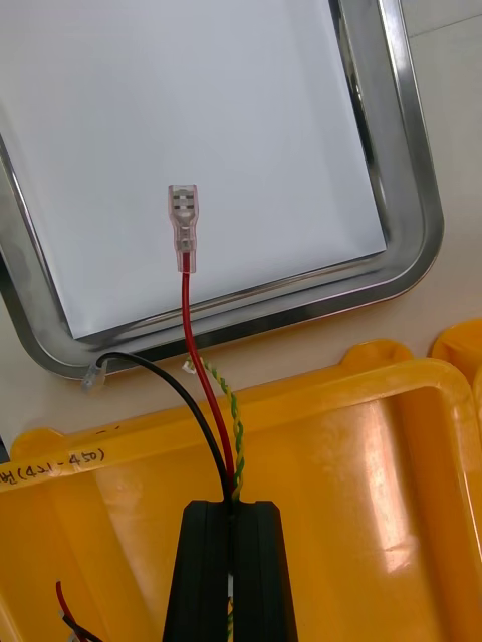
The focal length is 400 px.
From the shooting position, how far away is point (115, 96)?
23.6 centimetres

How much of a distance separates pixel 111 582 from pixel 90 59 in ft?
1.22

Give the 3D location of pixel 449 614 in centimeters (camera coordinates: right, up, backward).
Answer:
(16.0, -21.7, -28.9)

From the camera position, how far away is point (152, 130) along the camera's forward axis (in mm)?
239

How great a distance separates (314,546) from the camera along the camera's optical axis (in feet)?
0.97

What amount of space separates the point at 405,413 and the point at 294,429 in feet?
0.24

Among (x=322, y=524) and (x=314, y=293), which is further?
(x=322, y=524)

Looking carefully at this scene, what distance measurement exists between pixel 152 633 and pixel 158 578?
0.06m

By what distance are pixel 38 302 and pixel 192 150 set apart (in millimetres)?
135

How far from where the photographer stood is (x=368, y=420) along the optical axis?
0.890ft

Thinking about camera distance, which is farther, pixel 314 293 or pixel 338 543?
pixel 338 543

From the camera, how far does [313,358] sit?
0.27 m

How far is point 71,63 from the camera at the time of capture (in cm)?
23.4

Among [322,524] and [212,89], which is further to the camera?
[322,524]

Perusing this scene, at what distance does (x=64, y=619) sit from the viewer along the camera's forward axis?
0.903 ft

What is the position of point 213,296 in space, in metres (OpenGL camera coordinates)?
(-0.012, 0.016, -0.257)

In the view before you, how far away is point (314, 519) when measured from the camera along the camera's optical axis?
28.9 centimetres
